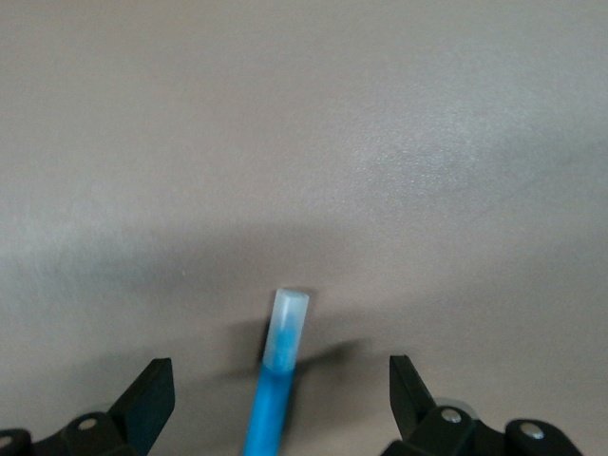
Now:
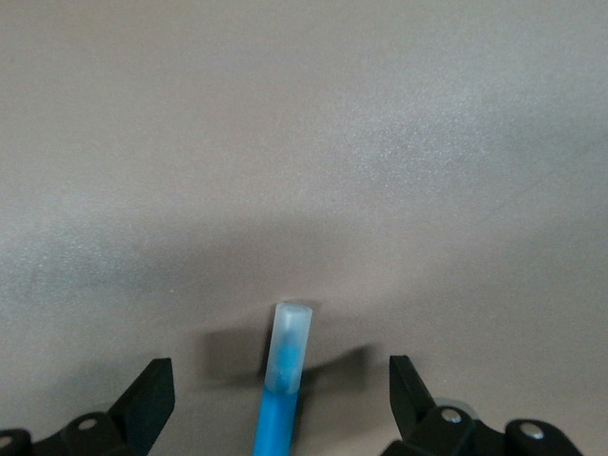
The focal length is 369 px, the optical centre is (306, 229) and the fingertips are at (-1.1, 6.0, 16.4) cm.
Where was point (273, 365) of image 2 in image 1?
[271, 344]
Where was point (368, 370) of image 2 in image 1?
[363, 360]
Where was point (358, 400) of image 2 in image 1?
[353, 388]
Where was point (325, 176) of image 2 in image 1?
[326, 175]
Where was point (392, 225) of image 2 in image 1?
[386, 223]
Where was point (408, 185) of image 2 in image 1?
[401, 187]
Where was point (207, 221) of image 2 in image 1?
[218, 212]
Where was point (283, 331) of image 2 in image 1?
[281, 313]
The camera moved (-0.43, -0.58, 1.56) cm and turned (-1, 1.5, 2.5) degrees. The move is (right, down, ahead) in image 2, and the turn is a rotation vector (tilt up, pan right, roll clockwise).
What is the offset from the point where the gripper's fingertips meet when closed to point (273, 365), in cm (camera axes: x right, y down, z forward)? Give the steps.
In image 1: (271, 344)
Lens distortion: small
Corrected for the turn = (271, 344) rotated by (1, -1.5, -2.5) degrees = (266, 339)
Shift in y = 339 - 365 = -26 px
Pixels from centre = 339 - 229 = 110 px
Depth = (focal length * move down - pixels from centre * move ahead) / shift = (369 * (-0.58) - 110 * 1.56) / (-26) = (-214.02 - 171.6) / (-26) = -385.62 / (-26) = 14.8 cm
Right of the camera = (x - centre x) * depth / focal length = (273 - 306) * 14.8 / 369 = -1.3 cm
Down from the camera = (y - centre y) * depth / focal length = (365 - 229) * 14.8 / 369 = 5.5 cm
Offset = (right, down, depth) - fingertips = (-1.3, 5.5, 14.8) - (-1.1, 6.0, 16.4) = (-0.2, -0.5, -1.6) cm
Between the fingers? yes
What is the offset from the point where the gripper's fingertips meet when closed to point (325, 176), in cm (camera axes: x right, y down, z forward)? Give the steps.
In image 1: (326, 175)
Lens distortion: small
Corrected for the turn = (326, 175) rotated by (1, -1.5, -2.5) degrees = (314, 168)
Shift in x = 314 - 325 = -11 px
Pixels from centre = 314 - 306 = 8 px
Depth = (focal length * move right - pixels from centre * move ahead) / shift = (369 * (-0.43) - 8 * 1.56) / (-11) = (-158.67 - 12.48) / (-11) = -171.15 / (-11) = 15.6 cm
Right of the camera = (x - centre x) * depth / focal length = (325 - 306) * 15.6 / 369 = 0.8 cm
Down from the camera = (y - centre y) * depth / focal length = (176 - 229) * 15.6 / 369 = -2.2 cm
Offset = (right, down, depth) - fingertips = (0.8, -2.2, 15.6) - (-1.1, 6.0, 16.4) = (1.9, -8.2, -0.8) cm
Between the fingers? no
